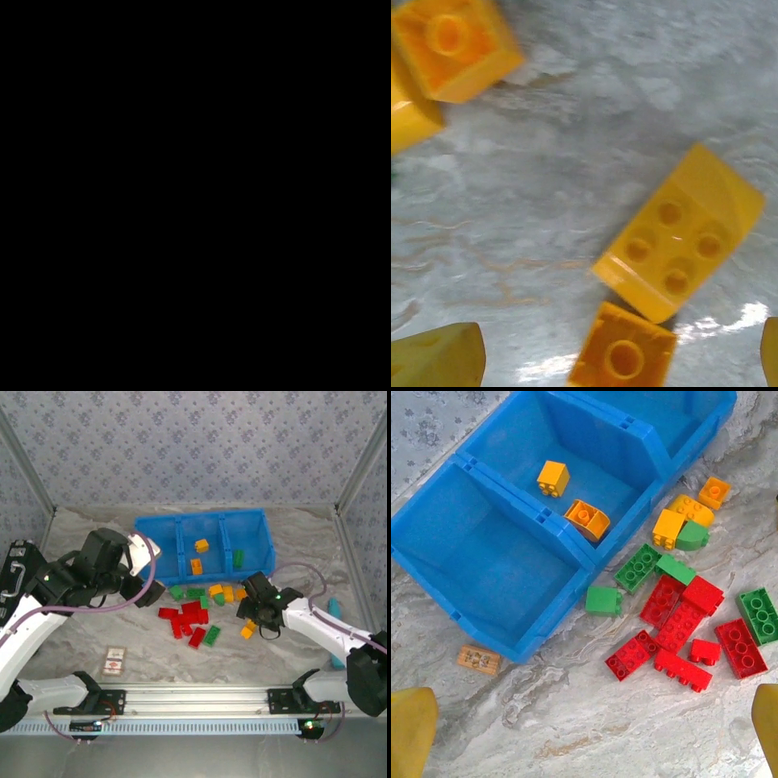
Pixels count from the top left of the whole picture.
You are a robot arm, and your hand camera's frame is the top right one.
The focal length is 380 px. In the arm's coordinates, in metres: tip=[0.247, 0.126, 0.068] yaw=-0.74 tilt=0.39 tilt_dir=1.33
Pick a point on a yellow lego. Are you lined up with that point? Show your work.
Yellow lego: at (679, 230)
Where the gripper would land: (642, 290)
Offset right in the picture ≈ 0.013 m
Offset up in the picture ≈ 0.021 m
Picture right, in the arm's axes = (cos(yaw), sin(yaw)) = (cos(-0.74), sin(-0.74)) = (0.738, -0.674)
Picture up, in the arm's axes = (-sin(yaw), cos(yaw)) = (0.674, 0.738)
Move = offset right * picture right + offset up * picture up = 0.013 * (0.738, -0.674) + 0.021 * (0.674, 0.738) = (0.024, 0.007) m
New position = tip + move = (0.247, 0.126) + (0.024, 0.007) = (0.271, 0.133) m
Length of the move = sqrt(0.024^2 + 0.007^2) = 0.025 m
Lined up (within 0.02 m)? 0.025 >= 0.02, so no
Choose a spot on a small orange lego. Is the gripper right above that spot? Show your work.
Small orange lego: at (620, 359)
Where the gripper would land: (642, 290)
Offset right in the picture ≈ -0.008 m
Offset up in the picture ≈ -0.027 m
Picture right, in the arm's axes = (cos(yaw), sin(yaw)) = (cos(-0.74), sin(-0.74)) = (0.738, -0.674)
Picture up, in the arm's axes = (-sin(yaw), cos(yaw)) = (0.674, 0.738)
Move = offset right * picture right + offset up * picture up = -0.008 * (0.738, -0.674) + (-0.027) * (0.674, 0.738) = (-0.024, -0.015) m
New position = tip + move = (0.247, 0.126) + (-0.024, -0.015) = (0.223, 0.111) m
Length of the move = sqrt((-0.024)^2 + (-0.015)^2) = 0.028 m
Lined up (within 0.02 m)? 0.028 >= 0.02, so no
